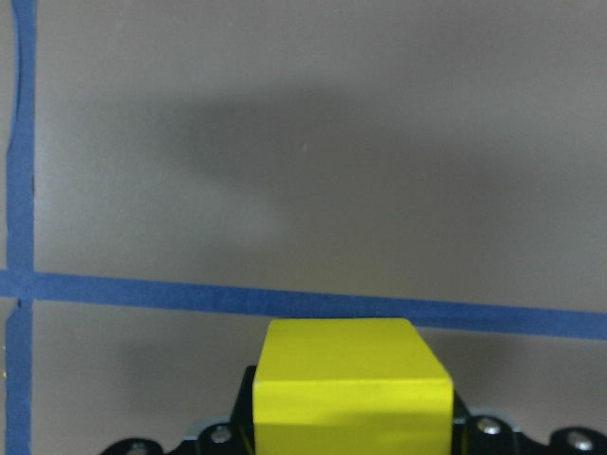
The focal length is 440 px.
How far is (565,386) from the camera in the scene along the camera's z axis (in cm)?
16.1

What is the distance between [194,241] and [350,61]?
82mm

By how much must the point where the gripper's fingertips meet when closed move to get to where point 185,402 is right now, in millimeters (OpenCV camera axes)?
(-57, 6, 2)

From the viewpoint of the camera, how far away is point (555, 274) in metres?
0.156

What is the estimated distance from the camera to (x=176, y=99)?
0.151 metres

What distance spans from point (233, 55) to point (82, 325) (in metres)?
0.110

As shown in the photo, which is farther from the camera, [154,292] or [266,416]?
[154,292]

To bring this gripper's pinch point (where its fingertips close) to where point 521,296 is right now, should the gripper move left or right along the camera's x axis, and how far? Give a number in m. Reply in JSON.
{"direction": "right", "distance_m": 0.064}

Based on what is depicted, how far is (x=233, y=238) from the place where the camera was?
156 millimetres

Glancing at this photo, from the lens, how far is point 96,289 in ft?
0.518

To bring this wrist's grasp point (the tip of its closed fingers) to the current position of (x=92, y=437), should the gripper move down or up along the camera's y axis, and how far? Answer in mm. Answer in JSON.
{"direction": "down", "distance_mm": 20}

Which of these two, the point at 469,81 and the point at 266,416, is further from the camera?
the point at 469,81

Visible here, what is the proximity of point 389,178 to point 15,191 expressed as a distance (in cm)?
13.1

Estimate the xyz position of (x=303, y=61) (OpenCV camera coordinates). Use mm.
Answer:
(-1, -57, 150)

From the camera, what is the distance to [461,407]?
122 mm

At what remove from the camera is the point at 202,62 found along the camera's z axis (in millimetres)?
150

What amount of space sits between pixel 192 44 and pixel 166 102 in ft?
0.071

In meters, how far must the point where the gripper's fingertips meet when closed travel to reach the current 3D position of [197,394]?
0.052

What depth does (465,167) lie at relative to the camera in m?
0.153

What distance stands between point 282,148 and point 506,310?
0.099m

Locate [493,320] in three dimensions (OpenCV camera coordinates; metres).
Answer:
(0.067, 0.033, 0.158)

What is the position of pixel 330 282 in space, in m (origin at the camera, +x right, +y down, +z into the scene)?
(0.009, 0.019, 0.157)

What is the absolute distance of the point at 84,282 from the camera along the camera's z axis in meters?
0.158
